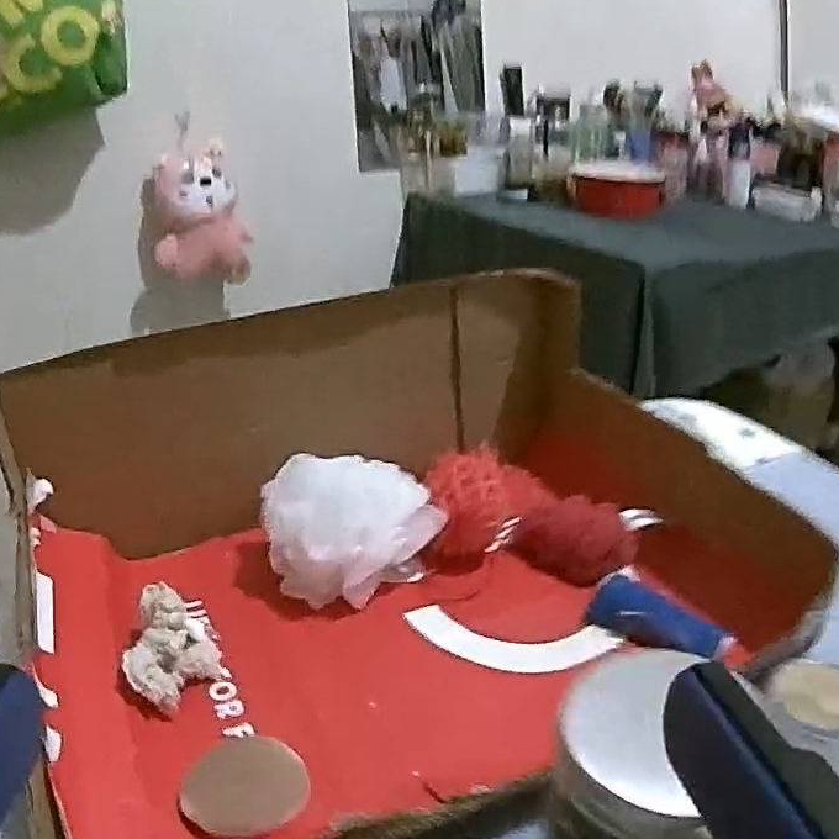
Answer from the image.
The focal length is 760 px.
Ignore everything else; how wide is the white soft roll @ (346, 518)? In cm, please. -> 8.5 cm
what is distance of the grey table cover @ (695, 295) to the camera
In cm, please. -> 94.1 cm
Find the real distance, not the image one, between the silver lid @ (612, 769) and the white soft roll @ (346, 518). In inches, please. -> 9.5 in
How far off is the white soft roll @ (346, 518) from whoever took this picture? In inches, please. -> 15.3 in
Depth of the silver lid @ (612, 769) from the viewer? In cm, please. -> 15.9 cm
